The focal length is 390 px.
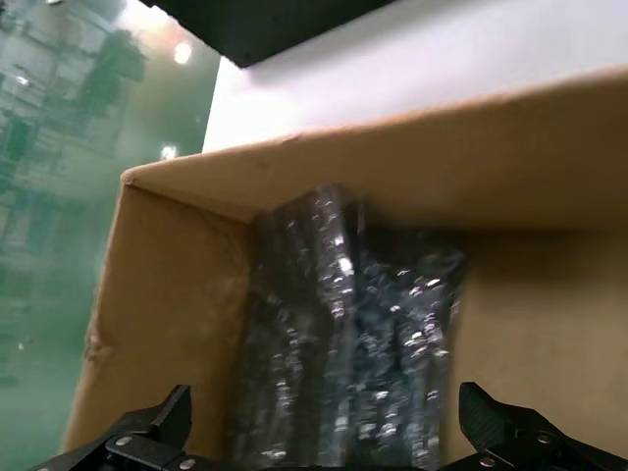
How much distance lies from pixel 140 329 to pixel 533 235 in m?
0.257

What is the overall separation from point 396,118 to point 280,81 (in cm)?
32.0

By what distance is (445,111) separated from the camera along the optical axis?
0.122m

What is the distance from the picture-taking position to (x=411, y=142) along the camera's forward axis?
0.145m

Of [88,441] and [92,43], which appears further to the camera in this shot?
[92,43]

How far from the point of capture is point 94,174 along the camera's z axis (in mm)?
2528

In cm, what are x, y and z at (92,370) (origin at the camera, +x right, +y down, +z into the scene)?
(-13.1, 8.2, 22.9)

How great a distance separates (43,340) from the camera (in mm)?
2436

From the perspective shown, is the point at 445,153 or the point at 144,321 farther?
the point at 144,321

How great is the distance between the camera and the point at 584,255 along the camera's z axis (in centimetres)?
22.0

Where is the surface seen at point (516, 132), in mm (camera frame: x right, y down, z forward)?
(68, -34, 127)

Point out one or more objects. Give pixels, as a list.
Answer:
- bagged graphics card (342, 334)

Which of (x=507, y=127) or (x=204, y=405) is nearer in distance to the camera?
(x=507, y=127)

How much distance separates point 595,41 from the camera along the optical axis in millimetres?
247

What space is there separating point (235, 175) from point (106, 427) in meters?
0.175

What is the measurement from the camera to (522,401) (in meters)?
0.220

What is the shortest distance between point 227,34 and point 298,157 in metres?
0.325

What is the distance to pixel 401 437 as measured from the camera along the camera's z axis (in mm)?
239
